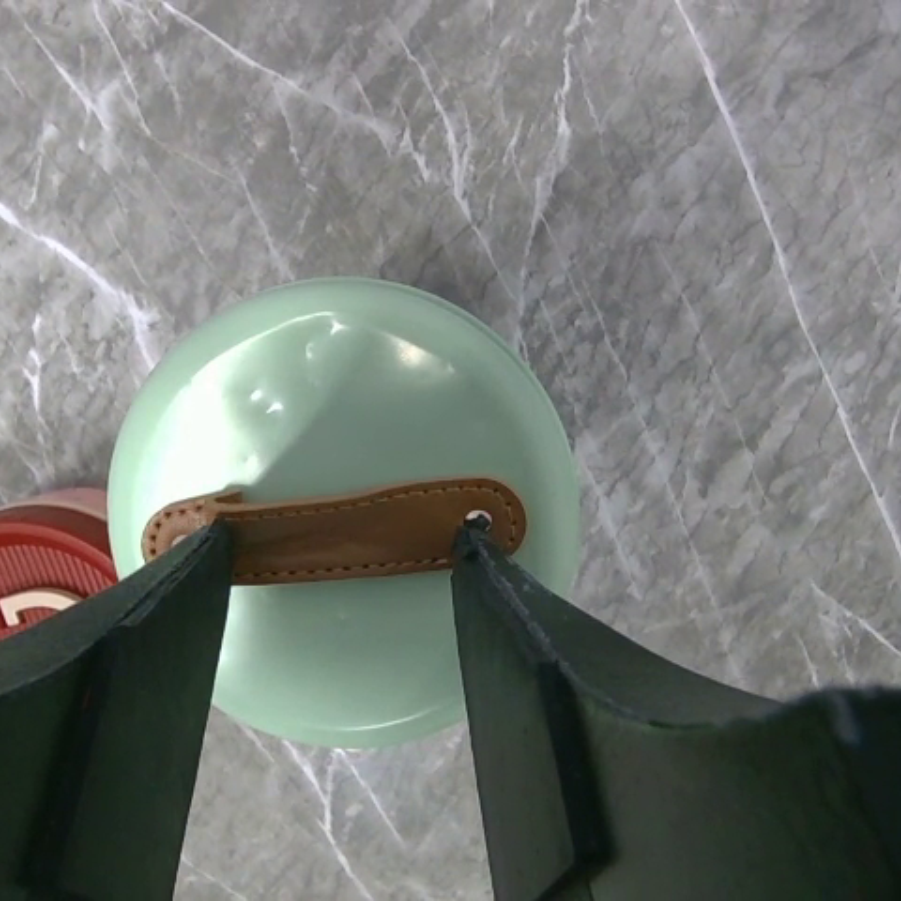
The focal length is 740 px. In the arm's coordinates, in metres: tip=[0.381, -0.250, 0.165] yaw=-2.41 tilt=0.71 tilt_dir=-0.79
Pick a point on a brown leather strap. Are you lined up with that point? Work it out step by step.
Brown leather strap: pixel (395, 530)
Going straight down, the gripper lands at: (340, 542)
Gap right in the picture ≈ 0.012 m
Gap up in the picture ≈ 0.003 m
Picture right, in the arm's axes = (cos(yaw), sin(yaw)) = (cos(-2.41), sin(-2.41)) = (-0.744, -0.668)
Picture up, in the arm's axes = (-sin(yaw), cos(yaw)) = (0.668, -0.744)
Move = gap right * picture right + gap up * picture up = 0.012 * (-0.744, -0.668) + 0.003 * (0.668, -0.744) = (-0.007, -0.010) m
Target = tip + move = (0.381, -0.250) + (-0.007, -0.010) = (0.374, -0.260) m
Length of the move = sqrt((-0.007)^2 + (-0.010)^2) = 0.012 m
Lined up (within 0.02 m)? 0.012 < 0.02, so yes
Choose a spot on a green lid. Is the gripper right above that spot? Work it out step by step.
Green lid: pixel (327, 385)
Going straight down, the gripper lands at: (340, 542)
Gap right in the picture ≈ -0.002 m
Gap up in the picture ≈ 0.032 m
Picture right, in the arm's axes = (cos(yaw), sin(yaw)) = (cos(-2.41), sin(-2.41)) = (-0.744, -0.668)
Picture up, in the arm's axes = (-sin(yaw), cos(yaw)) = (0.668, -0.744)
Move = gap right * picture right + gap up * picture up = -0.002 * (-0.744, -0.668) + 0.032 * (0.668, -0.744) = (0.023, -0.022) m
Target = tip + move = (0.381, -0.250) + (0.023, -0.022) = (0.404, -0.272) m
Length of the move = sqrt(0.023^2 + (-0.022)^2) = 0.032 m
Lined up (within 0.02 m)? 0.032 >= 0.02, so no
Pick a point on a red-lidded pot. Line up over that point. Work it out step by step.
Red-lidded pot: pixel (30, 558)
Going straight down, the gripper lands at: (340, 542)
Gap right in the picture ≈ -0.127 m
Gap up in the picture ≈ -0.044 m
Picture right, in the arm's axes = (cos(yaw), sin(yaw)) = (cos(-2.41), sin(-2.41)) = (-0.744, -0.668)
Picture up, in the arm's axes = (-sin(yaw), cos(yaw)) = (0.668, -0.744)
Move = gap right * picture right + gap up * picture up = -0.127 * (-0.744, -0.668) + (-0.044) * (0.668, -0.744) = (0.065, 0.118) m
Target = tip + move = (0.381, -0.250) + (0.065, 0.118) = (0.446, -0.132) m
Length of the move = sqrt(0.065^2 + 0.118^2) = 0.135 m
Lined up before moving (within 0.02 m)? 0.135 >= 0.02, so no
